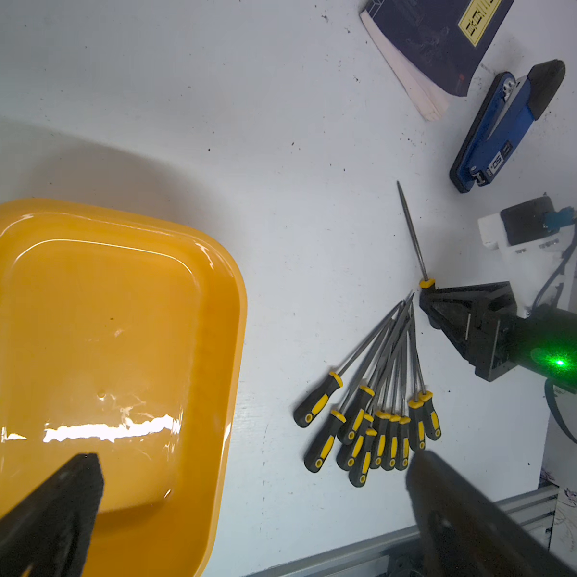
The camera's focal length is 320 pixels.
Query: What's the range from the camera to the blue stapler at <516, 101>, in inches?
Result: Approximately 14.6 inches
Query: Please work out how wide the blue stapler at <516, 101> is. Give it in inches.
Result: Approximately 2.4 inches
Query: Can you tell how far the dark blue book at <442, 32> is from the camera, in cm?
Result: Approximately 33.7 centimetres
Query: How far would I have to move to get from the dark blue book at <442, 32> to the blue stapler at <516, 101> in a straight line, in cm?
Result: Approximately 12.0 centimetres
